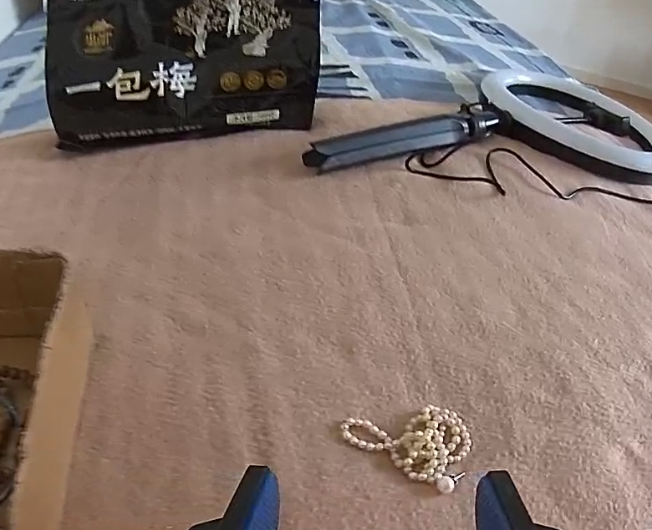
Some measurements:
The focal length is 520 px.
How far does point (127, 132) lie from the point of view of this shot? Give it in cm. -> approx. 41 centimetres
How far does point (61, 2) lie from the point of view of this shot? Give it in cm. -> approx. 35 centimetres
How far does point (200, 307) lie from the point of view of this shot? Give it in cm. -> approx. 30 centimetres
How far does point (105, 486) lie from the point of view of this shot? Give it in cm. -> approx. 21 centimetres
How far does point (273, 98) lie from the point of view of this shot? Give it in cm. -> approx. 43 centimetres
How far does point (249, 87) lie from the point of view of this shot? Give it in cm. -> approx. 42 centimetres
